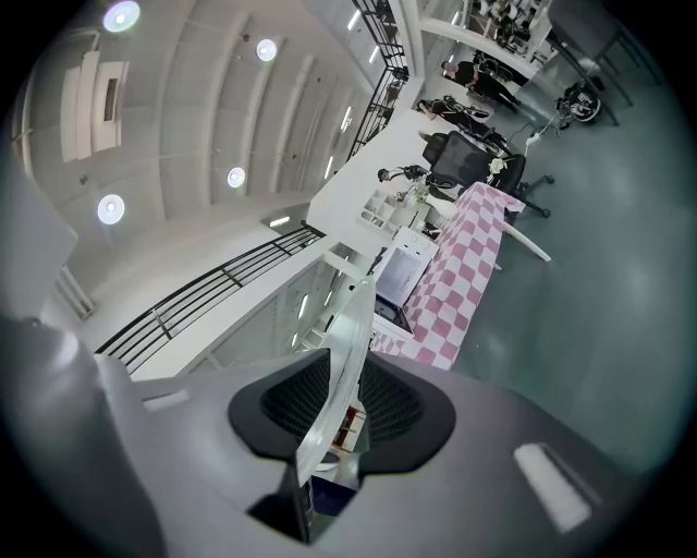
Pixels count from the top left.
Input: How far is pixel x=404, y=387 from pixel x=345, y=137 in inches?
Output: About 221.8 in
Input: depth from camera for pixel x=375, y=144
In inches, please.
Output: About 114.4 in
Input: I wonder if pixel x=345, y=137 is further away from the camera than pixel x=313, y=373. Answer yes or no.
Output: Yes
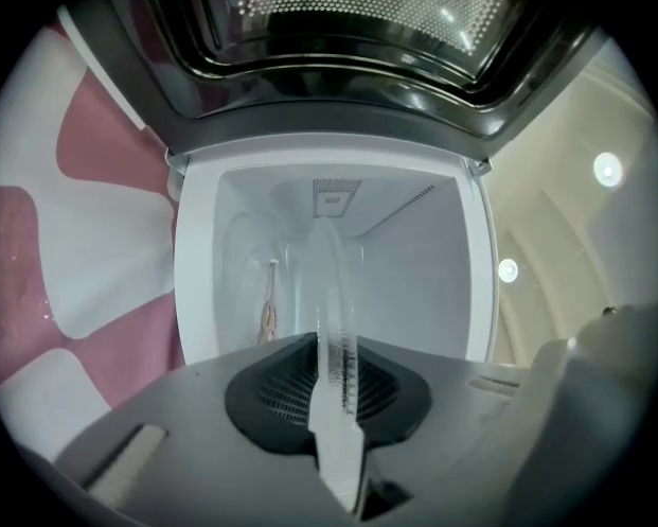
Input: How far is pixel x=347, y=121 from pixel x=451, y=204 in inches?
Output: About 4.0 in
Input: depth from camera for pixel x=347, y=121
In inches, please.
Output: About 2.8 in
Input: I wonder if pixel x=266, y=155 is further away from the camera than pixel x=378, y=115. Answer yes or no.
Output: Yes
